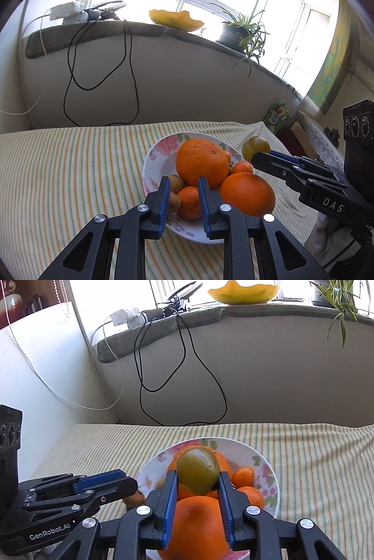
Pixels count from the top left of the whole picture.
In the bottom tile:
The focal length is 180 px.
Which is the far one, the greenish-brown round fruit at pixel 198,473 or the floral bowl at pixel 271,477?
A) the floral bowl
B) the greenish-brown round fruit
A) the floral bowl

distance from the greenish-brown round fruit at pixel 198,473 to the floral bowl at pixel 271,477?
A) 113 mm
B) 73 mm
A) 113 mm

Could a parallel gripper set to 40 mm close around the greenish-brown round fruit at pixel 198,473?
A) No
B) Yes
B) Yes

